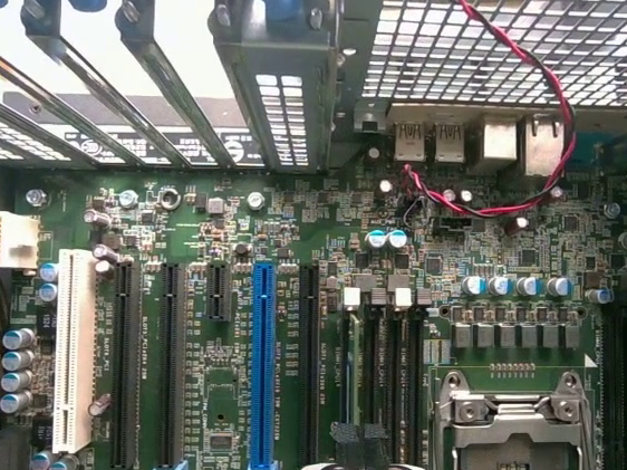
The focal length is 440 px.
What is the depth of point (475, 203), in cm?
20.9
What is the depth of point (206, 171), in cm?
20.4
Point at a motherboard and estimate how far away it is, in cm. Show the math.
Location: (250, 313)
Endpoints: (34, 353), (602, 335)
Size in the image = √((602 - 34)² + (353 - 335)²) = 568 px
Physical size ≈ 26.5 cm
Distance = focal length × physical size / size in the image = 440 × 26.5 / 568 = 20.5 cm
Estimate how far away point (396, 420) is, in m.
0.201
